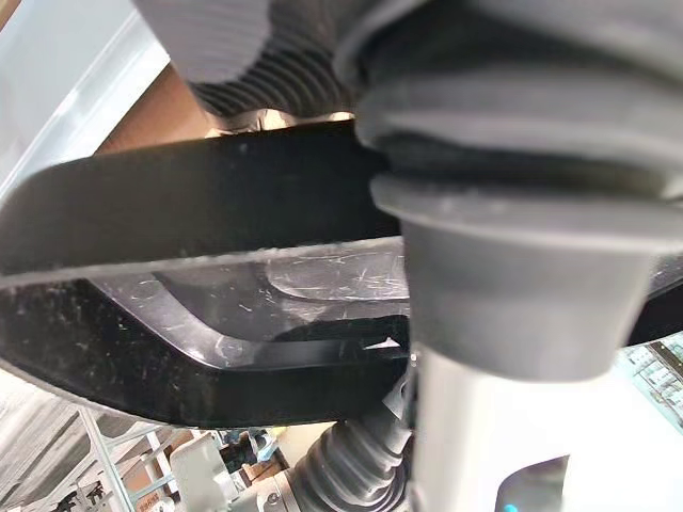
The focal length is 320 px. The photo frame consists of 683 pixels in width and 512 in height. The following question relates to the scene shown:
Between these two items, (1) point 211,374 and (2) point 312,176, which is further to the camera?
(1) point 211,374

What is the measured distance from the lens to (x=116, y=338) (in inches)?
5.22

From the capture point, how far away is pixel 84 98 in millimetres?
237

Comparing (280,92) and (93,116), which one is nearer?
(280,92)

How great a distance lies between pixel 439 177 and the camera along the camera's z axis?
0.167 feet

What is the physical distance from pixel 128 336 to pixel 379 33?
151 mm

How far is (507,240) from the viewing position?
0.156 ft

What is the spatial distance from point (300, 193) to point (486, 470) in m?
0.07

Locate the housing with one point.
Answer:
(215, 277)

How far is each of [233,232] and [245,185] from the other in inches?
0.46

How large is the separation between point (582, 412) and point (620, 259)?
0.138 ft

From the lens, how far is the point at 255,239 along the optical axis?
2.47 inches

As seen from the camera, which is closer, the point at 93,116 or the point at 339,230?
the point at 339,230

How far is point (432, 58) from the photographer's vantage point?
47 mm

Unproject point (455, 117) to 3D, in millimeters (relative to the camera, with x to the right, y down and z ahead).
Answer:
(15, -22, 47)

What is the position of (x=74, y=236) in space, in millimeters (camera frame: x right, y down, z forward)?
(-57, -6, 66)

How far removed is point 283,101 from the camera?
7.5cm

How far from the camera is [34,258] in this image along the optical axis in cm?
6.4
